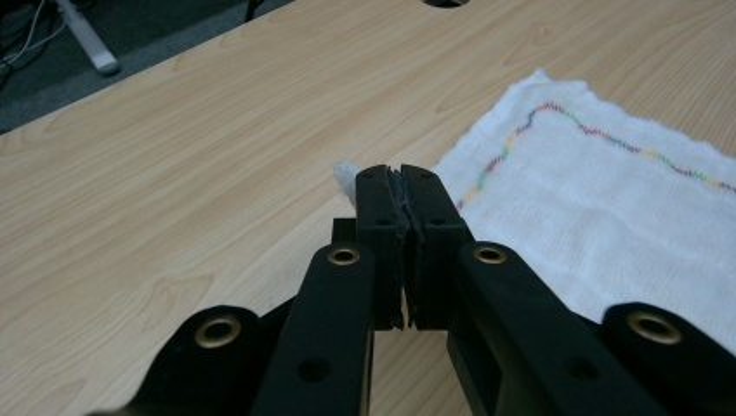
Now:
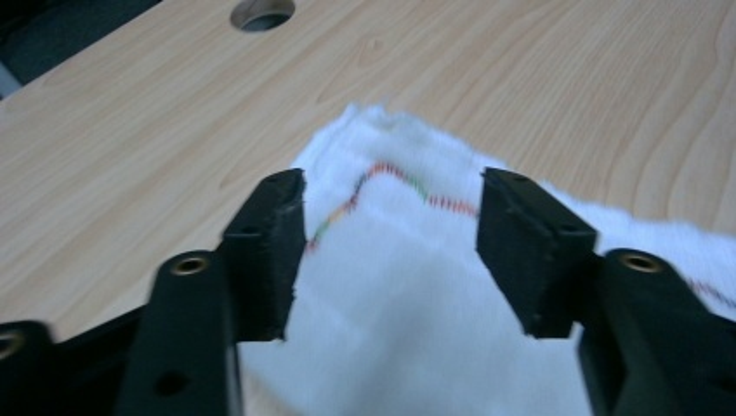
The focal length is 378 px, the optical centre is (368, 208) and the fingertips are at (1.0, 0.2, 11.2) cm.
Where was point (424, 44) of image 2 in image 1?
[586, 36]
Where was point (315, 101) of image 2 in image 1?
[502, 63]
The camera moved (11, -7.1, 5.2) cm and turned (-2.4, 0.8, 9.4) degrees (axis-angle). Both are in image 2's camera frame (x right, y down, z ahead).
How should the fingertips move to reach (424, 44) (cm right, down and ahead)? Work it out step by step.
Match in image 1: (586, 36)
Lens distortion: small
With the camera's turn undone = (586, 36) rotated by (2.4, -0.8, -9.4) degrees = (551, -16)
Parallax in x = 551 - 424 = 127 px
Pixels from centre = 551 - 368 = 183 px
Depth = (focal length × move right - pixels from centre × move ahead) / parallax = (378 × 11 - 183 × 5.2) / 127 = (4158 - 951.6) / 127 = 3206.4 / 127 = 25.2 cm
Right of the camera = (x - centre x) × depth / focal length = (424 - 368) × 25.2 / 378 = 3.7 cm
Down from the camera = (y - centre y) × depth / focal length = (44 - 208) × 25.2 / 378 = -10.9 cm
Offset = (right, down, depth) - fingertips = (3.7, -10.9, 25.2) - (1.0, 0.2, 11.2) = (2.7, -11.1, 14.0) cm
Between the fingers? no
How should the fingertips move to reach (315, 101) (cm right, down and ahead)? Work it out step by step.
Match in image 1: (502, 63)
Lens distortion: small
With the camera's turn undone = (502, 63) rotated by (2.4, -0.8, -9.4) degrees = (471, 25)
Parallax in x = 471 - 315 = 156 px
Pixels from centre = 471 - 368 = 103 px
Depth = (focal length × move right - pixels from centre × move ahead) / parallax = (378 × 11 - 103 × 5.2) / 156 = (4158 - 535.6) / 156 = 3622.4 / 156 = 23.2 cm
Right of the camera = (x - centre x) × depth / focal length = (315 - 368) × 23.2 / 378 = -3.3 cm
Down from the camera = (y - centre y) × depth / focal length = (101 - 208) × 23.2 / 378 = -6.6 cm
Offset = (right, down, depth) - fingertips = (-3.3, -6.6, 23.2) - (1.0, 0.2, 11.2) = (-4.3, -6.8, 12.0) cm
Between the fingers? no
